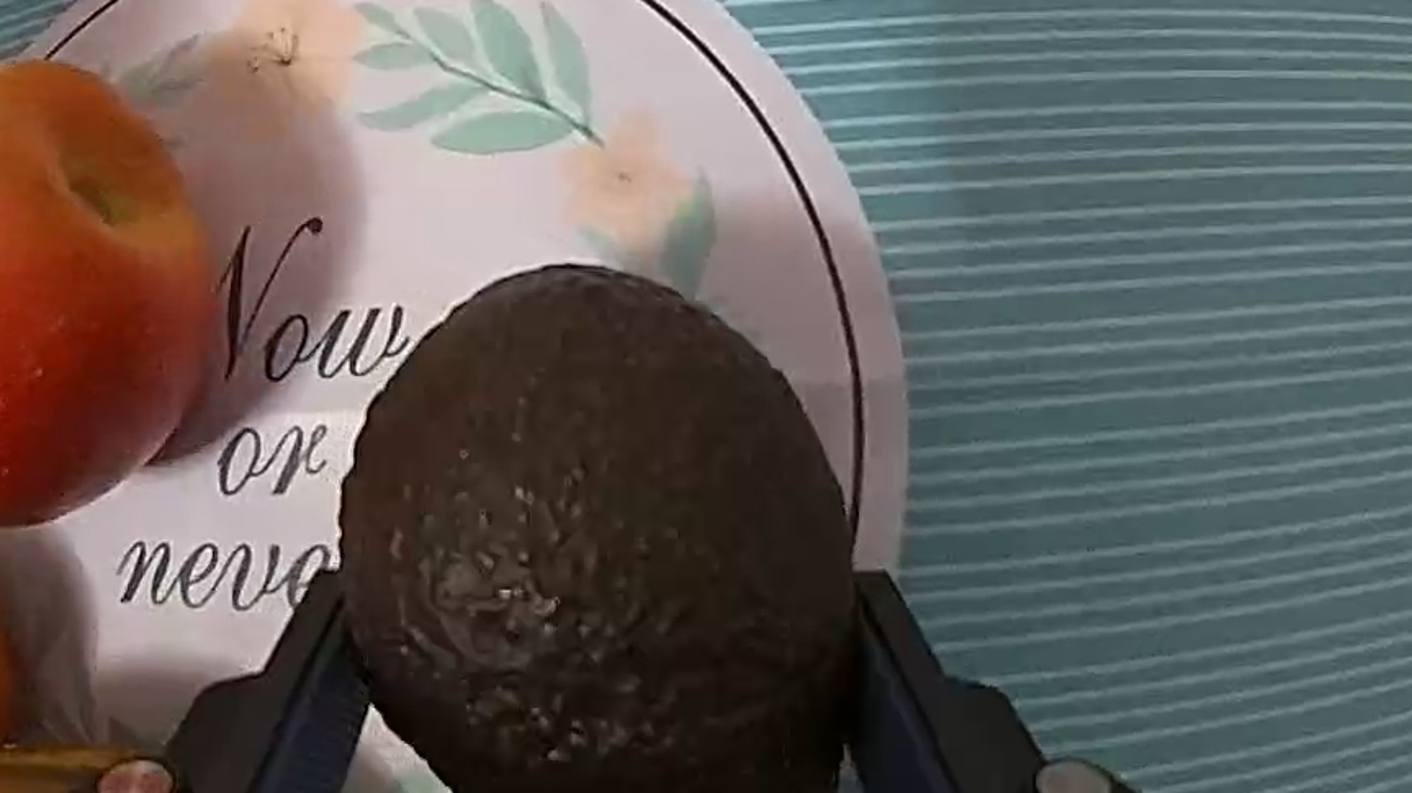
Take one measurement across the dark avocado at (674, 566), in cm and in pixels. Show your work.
Real span ≈ 5.2 cm
Edges: (437, 771), (819, 442)
Apparent span = √((819 − 437)² + (771 − 442)²) = 504 px
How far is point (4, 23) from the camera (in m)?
0.187
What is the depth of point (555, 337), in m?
0.098
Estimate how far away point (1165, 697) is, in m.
0.122
